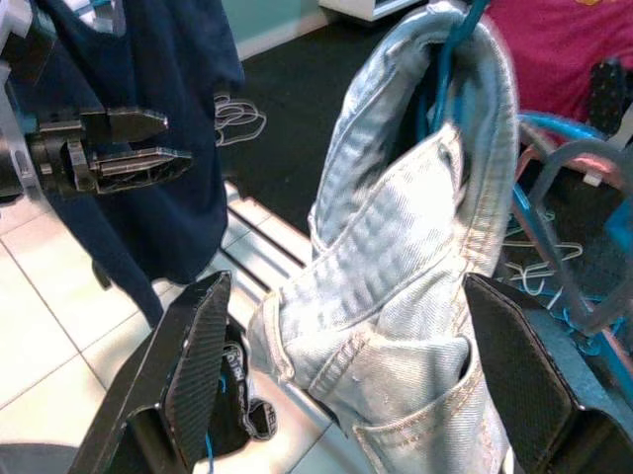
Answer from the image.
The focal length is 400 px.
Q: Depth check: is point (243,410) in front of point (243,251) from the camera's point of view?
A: yep
